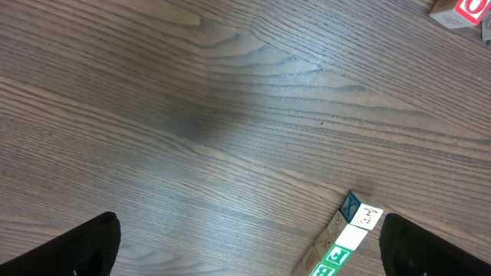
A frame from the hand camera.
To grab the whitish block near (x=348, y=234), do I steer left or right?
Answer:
right
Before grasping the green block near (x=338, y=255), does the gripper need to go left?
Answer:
no
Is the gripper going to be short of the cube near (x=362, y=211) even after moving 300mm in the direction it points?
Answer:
no
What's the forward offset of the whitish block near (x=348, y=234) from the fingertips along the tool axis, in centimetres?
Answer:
Approx. 14.3cm.
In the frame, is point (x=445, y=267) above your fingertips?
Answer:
No.
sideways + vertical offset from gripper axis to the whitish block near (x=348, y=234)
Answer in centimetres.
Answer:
It's 12.1cm to the right and 15.9cm down in the gripper's frame.
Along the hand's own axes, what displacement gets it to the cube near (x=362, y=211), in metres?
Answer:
Using the gripper's own axes, the move from the fingertips to the cube near (x=362, y=211) is 0.133m to the right, 0.128m down and 0.148m forward.
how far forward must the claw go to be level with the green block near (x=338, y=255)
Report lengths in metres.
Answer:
0.138m or so.
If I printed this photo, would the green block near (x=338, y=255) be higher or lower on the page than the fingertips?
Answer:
In the photo, the green block near (x=338, y=255) appears lower than the fingertips.
